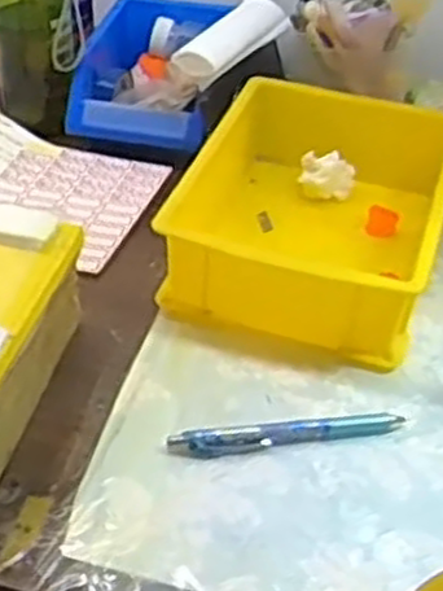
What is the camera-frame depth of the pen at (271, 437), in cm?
56.8
